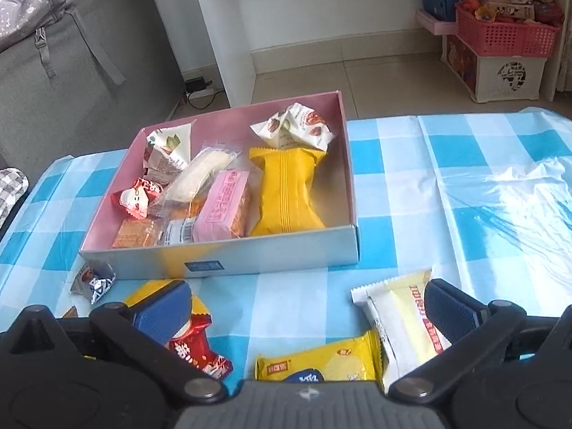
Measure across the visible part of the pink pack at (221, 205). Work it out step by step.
Real size ~ 4.1 cm
Edges: (203, 205), (248, 207)
Size in the image = sqrt((248 - 203)**2 + (207 - 205)**2) = 45 px
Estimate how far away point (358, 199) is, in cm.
33.0
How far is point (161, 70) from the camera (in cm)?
101.1
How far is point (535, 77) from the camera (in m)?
0.88
